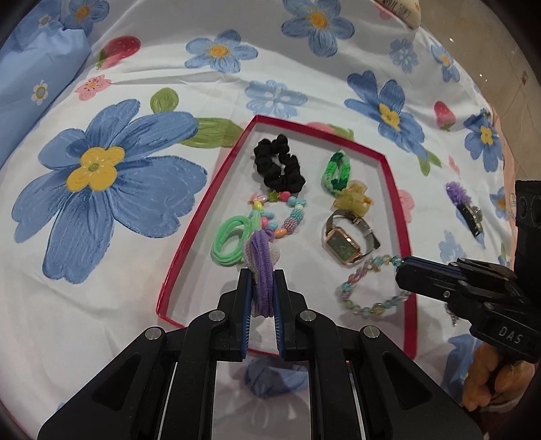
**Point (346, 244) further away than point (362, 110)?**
no

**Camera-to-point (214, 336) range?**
0.072 m

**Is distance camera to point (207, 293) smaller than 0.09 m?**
no

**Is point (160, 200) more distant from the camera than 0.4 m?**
no

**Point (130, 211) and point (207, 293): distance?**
0.108 m

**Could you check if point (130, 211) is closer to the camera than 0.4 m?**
yes

